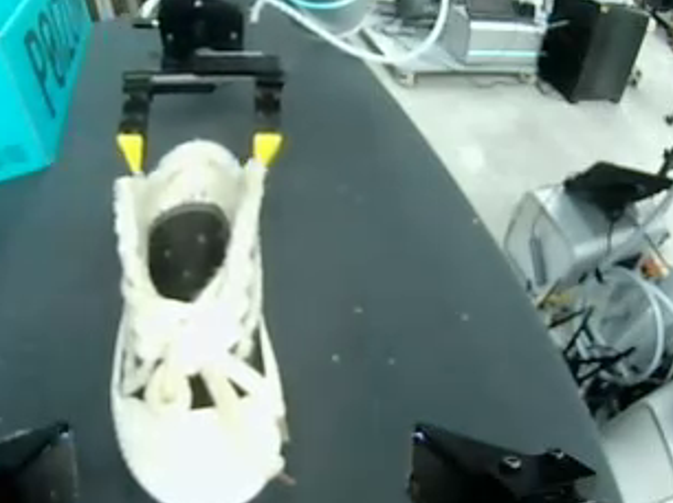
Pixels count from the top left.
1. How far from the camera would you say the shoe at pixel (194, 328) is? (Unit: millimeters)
208 mm
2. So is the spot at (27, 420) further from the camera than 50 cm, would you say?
no
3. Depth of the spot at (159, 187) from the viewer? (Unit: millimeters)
274 mm
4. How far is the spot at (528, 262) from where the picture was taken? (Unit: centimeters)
111.1 cm
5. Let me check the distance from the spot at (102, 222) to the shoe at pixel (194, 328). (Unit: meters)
0.208 m
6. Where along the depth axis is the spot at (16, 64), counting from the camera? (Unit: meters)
0.320 m
